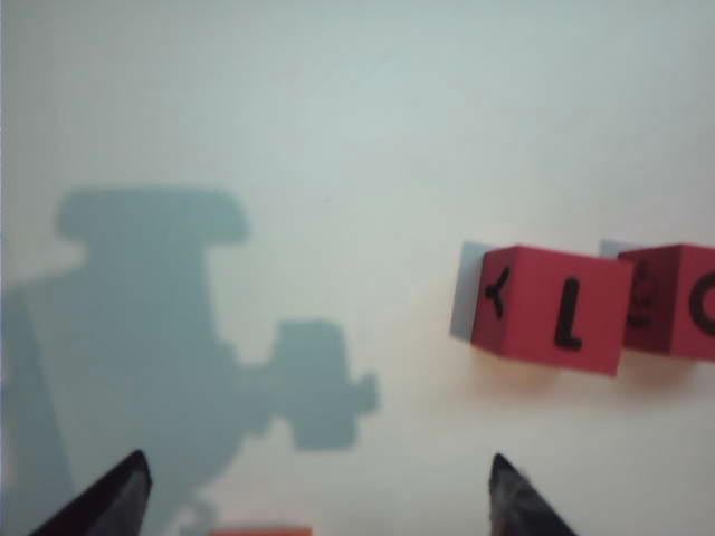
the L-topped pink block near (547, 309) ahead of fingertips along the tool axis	4.5 inches
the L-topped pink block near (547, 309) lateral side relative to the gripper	Right
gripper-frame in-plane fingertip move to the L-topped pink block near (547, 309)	Right: 3.3 inches, down: 1.5 inches
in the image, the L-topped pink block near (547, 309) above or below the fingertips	Above
